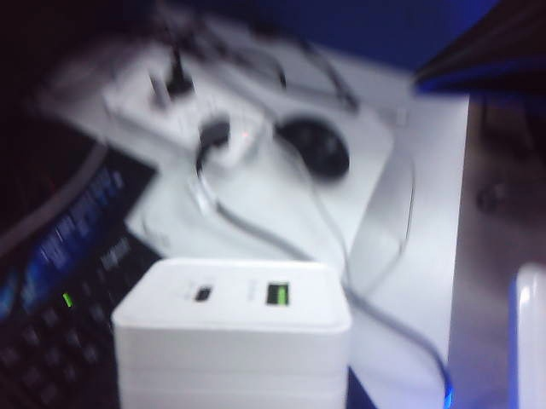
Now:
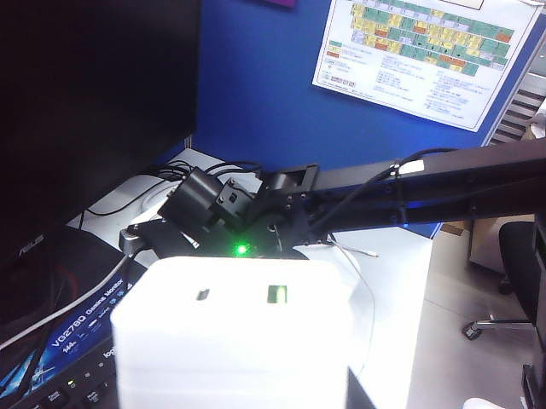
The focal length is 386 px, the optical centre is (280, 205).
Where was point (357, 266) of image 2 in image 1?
[389, 132]
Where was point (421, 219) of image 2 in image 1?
moved
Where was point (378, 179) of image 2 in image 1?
moved
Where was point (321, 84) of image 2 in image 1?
out of view
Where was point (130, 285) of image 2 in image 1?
[120, 180]
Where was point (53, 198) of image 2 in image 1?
out of view
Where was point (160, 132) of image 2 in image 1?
out of view
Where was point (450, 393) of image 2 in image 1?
[464, 257]
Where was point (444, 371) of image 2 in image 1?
[458, 237]
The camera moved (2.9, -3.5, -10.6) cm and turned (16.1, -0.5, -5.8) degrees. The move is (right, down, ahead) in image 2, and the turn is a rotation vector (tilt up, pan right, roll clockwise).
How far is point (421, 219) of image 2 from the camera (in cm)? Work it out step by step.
In image 1: it moved, so can't triangulate
Depth by eye ≈ 30.6 cm
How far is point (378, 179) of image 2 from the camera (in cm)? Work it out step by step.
In image 1: it moved, so can't triangulate
Depth by eye ≈ 30.9 cm
